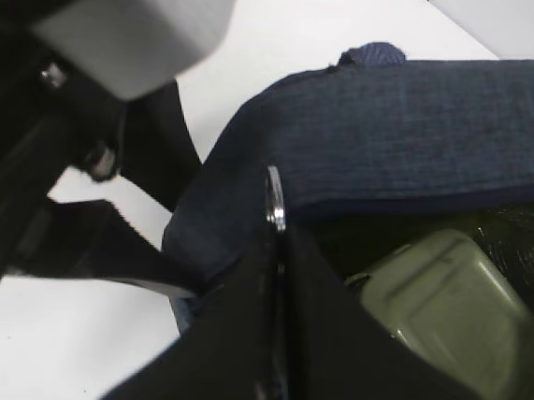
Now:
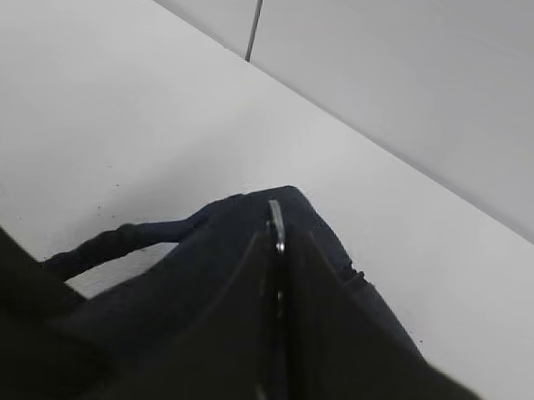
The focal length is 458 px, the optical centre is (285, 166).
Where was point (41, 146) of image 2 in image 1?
[243, 48]
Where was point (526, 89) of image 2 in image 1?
out of view
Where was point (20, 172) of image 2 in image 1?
[225, 68]
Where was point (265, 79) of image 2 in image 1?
[444, 20]
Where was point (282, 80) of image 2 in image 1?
[463, 23]
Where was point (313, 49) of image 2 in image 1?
out of view
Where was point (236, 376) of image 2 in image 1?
on the gripper
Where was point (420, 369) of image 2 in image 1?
on the gripper
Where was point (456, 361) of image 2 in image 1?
out of view
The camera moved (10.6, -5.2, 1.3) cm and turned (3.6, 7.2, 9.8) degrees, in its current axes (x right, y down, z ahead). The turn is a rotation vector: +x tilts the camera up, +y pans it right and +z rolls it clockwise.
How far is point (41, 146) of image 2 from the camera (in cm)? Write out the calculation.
Same point in image 1: (243, 48)
Lens distortion: small
Without the rotation = (243, 48) rotated by (-3.6, -7.2, -9.8) degrees = (168, 90)
Disparity in x = 168 - 41 = 127 px
Pixels from centre = 168 - 285 = -117 px
Depth = (focal length * move right - pixels from centre * move ahead) / disparity = (458 * 10.6 - (-117) * 1.3) / 127 = (4854.8 - (-152.1)) / 127 = 5006.9 / 127 = 39.4 cm
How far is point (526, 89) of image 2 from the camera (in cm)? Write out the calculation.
Same point in image 1: out of view, so can't triangulate
Depth by eye: about 37.3 cm
